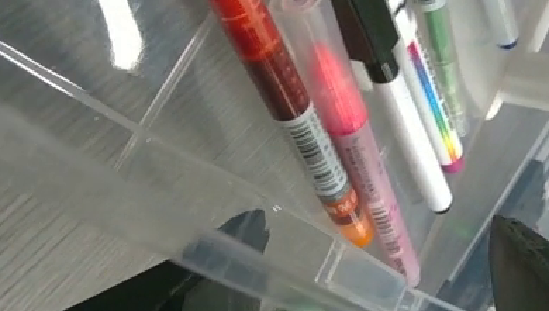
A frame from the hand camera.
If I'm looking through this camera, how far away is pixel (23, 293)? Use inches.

7.9

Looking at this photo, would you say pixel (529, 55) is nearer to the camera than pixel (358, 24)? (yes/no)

no

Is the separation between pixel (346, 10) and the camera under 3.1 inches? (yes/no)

no

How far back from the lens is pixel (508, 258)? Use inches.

4.5

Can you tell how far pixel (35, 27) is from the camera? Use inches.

7.1

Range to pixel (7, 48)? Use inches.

7.0

